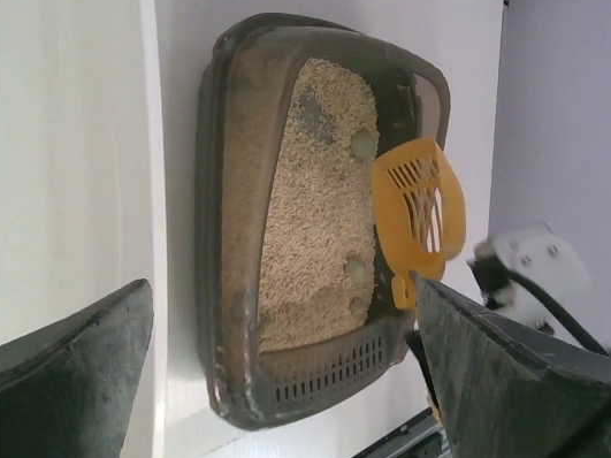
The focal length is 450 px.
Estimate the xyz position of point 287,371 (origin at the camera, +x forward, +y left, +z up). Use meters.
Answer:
(0.392, 0.016, -0.125)

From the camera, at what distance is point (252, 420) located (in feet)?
1.200

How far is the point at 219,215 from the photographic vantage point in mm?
334

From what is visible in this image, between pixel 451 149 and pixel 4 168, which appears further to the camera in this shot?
pixel 451 149

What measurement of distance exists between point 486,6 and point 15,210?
68.1 cm

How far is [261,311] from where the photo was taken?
1.374ft

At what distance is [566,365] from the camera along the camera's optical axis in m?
0.077

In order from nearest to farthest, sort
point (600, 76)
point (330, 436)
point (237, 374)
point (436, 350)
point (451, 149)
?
point (436, 350) < point (237, 374) < point (330, 436) < point (451, 149) < point (600, 76)

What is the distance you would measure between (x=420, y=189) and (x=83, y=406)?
31.4 centimetres

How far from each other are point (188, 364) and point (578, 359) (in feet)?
1.215

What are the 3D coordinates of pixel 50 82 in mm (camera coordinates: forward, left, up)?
(298, 174, 100)

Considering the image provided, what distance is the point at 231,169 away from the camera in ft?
1.072

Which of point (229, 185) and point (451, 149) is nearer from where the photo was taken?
point (229, 185)

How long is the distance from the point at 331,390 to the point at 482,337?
0.359 meters

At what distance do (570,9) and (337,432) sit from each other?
29.06 inches

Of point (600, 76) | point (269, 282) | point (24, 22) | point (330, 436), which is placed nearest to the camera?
point (24, 22)

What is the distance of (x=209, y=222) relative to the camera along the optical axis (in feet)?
1.098

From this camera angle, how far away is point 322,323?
47.7cm

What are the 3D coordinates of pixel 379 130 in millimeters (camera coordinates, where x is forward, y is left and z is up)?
(513, -83, 112)

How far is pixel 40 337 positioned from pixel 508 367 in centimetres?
9.8

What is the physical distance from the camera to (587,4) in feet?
2.335

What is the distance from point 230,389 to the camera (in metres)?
0.352

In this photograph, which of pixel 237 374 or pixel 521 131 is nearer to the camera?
pixel 237 374
